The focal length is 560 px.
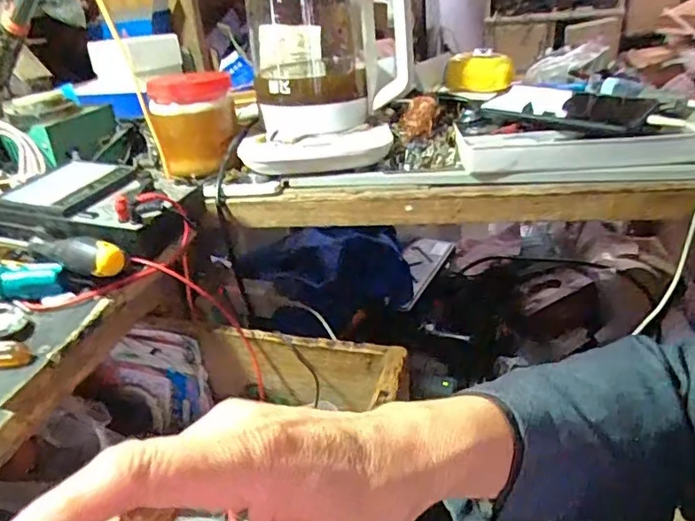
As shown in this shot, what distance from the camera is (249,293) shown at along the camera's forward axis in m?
0.66

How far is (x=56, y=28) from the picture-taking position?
0.91 metres

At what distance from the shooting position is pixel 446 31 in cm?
241.9

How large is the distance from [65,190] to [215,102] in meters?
0.18

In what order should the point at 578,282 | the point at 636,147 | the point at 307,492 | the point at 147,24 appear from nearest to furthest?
the point at 307,492
the point at 636,147
the point at 578,282
the point at 147,24

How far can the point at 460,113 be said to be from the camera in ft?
2.06

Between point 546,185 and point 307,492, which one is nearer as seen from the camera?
point 307,492

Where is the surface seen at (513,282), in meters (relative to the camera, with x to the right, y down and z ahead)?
(0.256, 0.033, 0.870)

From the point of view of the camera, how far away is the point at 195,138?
64.5cm

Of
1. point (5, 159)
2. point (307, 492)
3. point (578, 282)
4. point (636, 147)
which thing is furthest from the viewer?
point (578, 282)

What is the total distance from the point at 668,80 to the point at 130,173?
92.50 inches

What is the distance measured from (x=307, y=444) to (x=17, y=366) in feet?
0.87

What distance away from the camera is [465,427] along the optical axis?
265mm

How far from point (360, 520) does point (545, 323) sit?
654 millimetres

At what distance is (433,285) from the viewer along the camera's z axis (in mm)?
917

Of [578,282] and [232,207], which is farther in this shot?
[578,282]

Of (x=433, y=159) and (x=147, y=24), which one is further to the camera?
(x=147, y=24)

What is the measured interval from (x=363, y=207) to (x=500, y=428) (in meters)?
0.33

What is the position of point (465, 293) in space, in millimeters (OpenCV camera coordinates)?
(186, 52, 889)

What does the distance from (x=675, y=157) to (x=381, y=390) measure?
1.141 ft

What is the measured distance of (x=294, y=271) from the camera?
86.2 centimetres

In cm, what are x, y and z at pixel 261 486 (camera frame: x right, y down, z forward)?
(-3.1, 8.1, 20.2)

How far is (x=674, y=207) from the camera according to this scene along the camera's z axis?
511 millimetres
